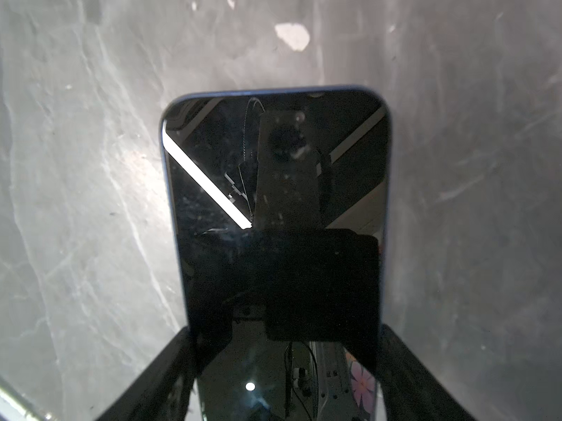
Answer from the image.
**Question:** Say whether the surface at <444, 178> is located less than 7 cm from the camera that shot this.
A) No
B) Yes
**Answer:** A)

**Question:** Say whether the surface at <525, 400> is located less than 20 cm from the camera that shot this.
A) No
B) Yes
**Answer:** B)

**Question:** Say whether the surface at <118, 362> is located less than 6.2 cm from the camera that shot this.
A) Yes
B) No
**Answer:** B)

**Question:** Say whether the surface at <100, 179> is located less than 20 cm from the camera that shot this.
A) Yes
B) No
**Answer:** A)

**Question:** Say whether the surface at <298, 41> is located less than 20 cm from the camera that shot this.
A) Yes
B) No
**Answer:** A)

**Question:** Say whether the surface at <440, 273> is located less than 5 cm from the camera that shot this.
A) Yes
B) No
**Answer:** B)

